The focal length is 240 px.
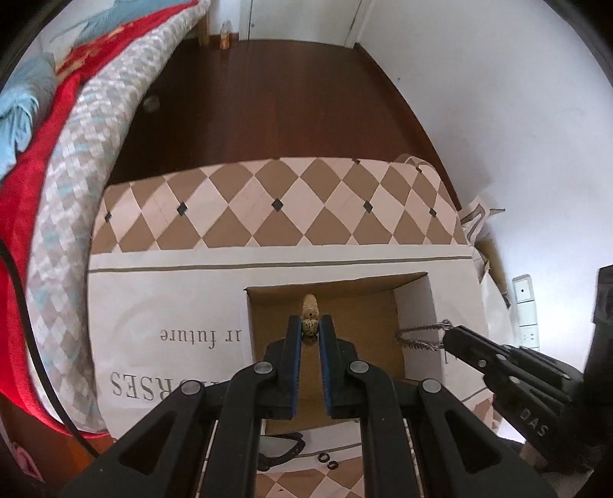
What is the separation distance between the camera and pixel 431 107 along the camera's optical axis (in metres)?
0.896

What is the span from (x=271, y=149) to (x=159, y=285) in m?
0.794

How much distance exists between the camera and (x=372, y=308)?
0.876 feet

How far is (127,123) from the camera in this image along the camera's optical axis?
0.341 meters

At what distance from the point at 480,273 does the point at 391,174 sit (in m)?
0.582

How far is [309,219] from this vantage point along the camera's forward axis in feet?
0.935

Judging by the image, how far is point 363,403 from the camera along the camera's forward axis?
0.066 meters

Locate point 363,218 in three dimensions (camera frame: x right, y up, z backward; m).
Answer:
(0.073, 0.054, -0.301)

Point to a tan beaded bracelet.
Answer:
(309, 312)

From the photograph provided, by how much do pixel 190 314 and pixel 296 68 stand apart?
4.994ft

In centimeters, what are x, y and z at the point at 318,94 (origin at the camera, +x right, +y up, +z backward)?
(5.4, 88.6, -103.8)

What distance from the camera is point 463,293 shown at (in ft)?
0.998

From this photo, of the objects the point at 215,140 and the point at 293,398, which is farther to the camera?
the point at 215,140

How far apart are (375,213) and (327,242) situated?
3.36 inches

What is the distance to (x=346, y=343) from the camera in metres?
0.096

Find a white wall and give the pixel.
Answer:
(517, 134)

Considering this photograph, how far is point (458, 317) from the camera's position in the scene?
0.952 feet

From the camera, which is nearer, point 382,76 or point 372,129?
point 372,129

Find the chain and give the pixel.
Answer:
(420, 345)

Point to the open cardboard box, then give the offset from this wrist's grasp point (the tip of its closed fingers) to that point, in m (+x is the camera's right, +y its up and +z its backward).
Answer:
[414, 303], offset (0.116, -0.013, -0.105)

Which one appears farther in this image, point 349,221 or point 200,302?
point 349,221
